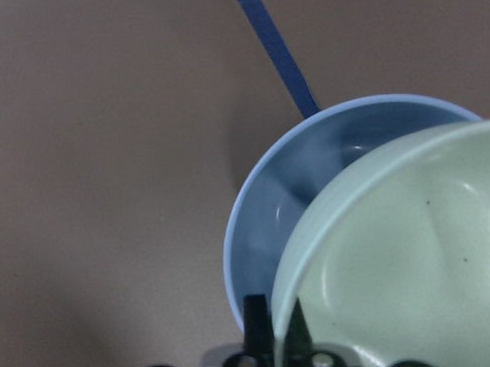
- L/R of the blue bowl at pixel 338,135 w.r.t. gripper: Right.
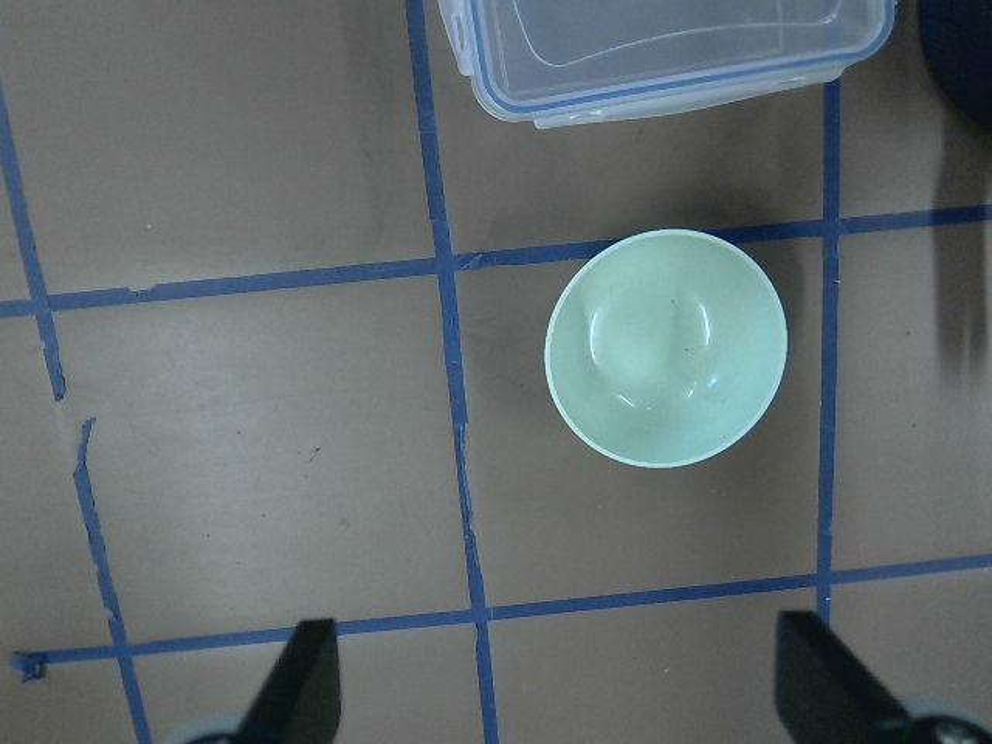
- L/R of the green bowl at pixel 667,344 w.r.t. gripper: Right.
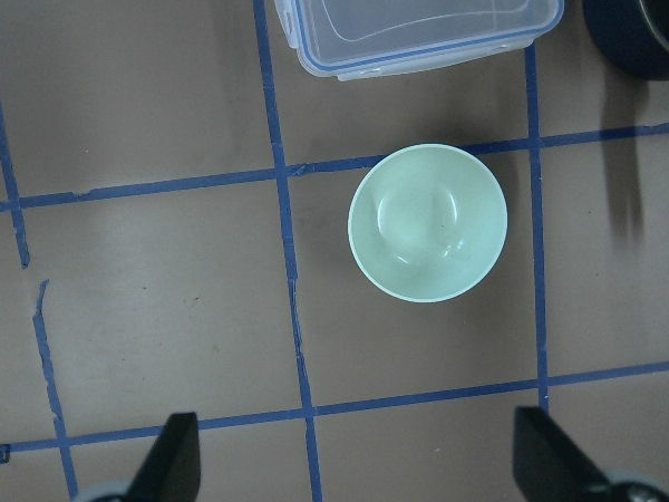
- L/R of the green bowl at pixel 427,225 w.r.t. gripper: Right.
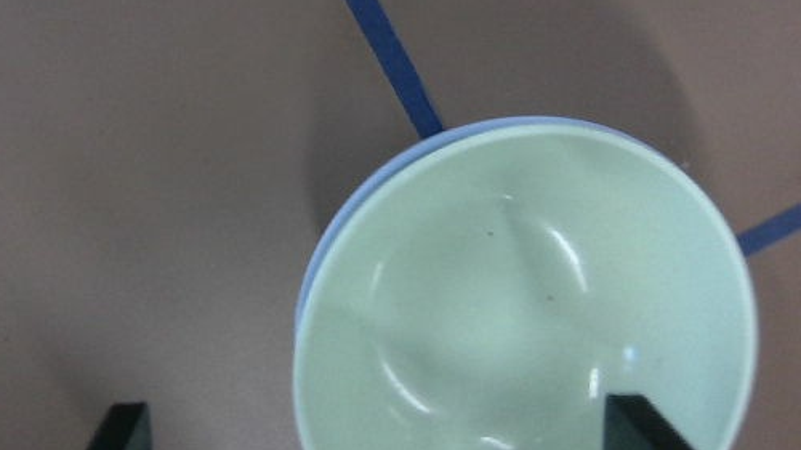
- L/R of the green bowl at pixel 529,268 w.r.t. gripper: Right.
